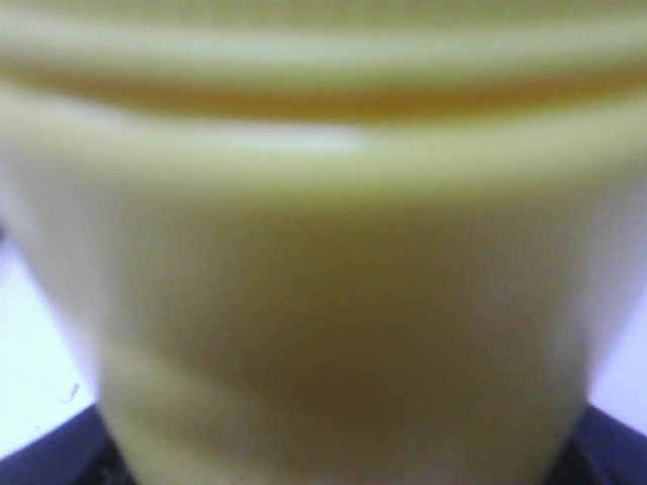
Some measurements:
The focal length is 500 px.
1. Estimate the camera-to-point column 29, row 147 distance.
29.6 centimeters
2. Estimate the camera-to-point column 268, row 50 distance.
31.5 centimeters
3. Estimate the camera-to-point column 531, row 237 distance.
26.5 centimeters
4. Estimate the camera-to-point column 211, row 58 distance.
31.7 centimeters
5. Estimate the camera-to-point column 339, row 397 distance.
8.9 centimeters
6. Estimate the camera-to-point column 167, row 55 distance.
32.2 centimeters
